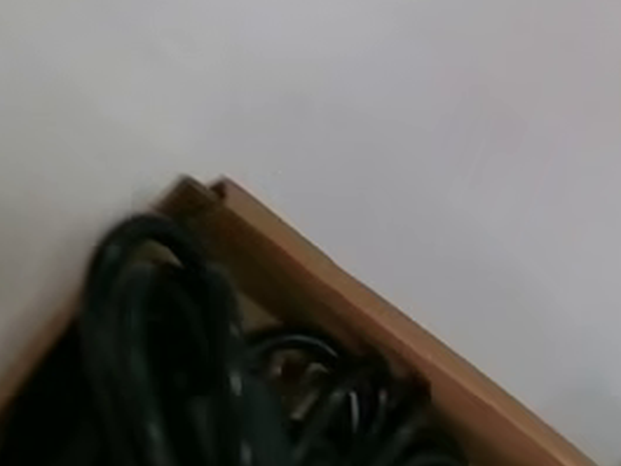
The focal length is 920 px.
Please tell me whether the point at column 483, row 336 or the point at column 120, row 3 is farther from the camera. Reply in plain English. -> It's the point at column 483, row 336.
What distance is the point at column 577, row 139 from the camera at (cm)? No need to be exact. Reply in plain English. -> Roughly 35 cm.
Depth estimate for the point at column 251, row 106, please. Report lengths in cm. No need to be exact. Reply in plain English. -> I'd say 29 cm.
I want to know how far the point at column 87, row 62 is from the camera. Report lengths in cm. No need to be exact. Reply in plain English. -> Looks like 27 cm.
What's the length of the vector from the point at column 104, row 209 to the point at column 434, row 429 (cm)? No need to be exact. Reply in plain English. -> Estimated: 12 cm.
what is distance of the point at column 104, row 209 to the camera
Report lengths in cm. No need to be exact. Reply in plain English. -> 27 cm from the camera.
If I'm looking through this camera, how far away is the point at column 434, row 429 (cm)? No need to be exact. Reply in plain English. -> Its depth is about 28 cm.
